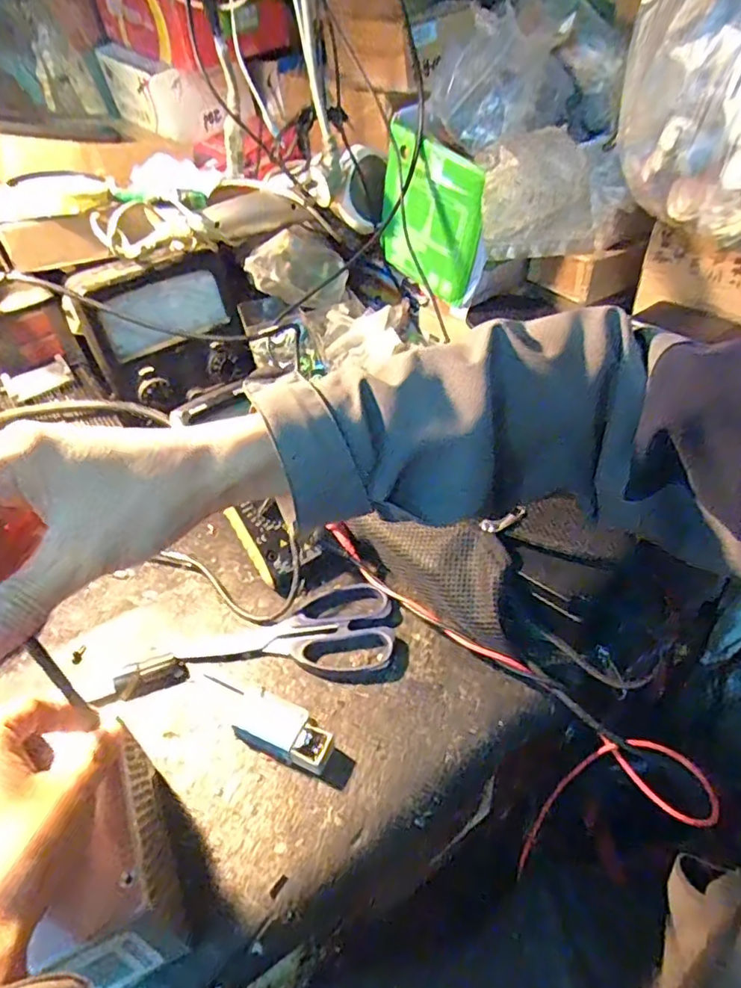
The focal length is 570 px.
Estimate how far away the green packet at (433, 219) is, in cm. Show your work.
Edge pixels: (415, 106), (405, 276)
Actual size ≈ 16.5 cm
Apparent size = √((415 − 405)² + (276 − 106)²) = 170 px
Distance = focal length × actual size ÷ apparent size = 570 × 16.5 ÷ 170 = 55.3 cm
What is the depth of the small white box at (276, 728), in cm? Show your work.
Edge pixels: (236, 706), (331, 752)
Actual size ≈ 7.0 cm
Apparent size = √((331 − 236)² + (752 − 706)²) = 106 px
Distance = focal length × actual size ÷ apparent size = 570 × 7.0 ÷ 106 = 37.6 cm
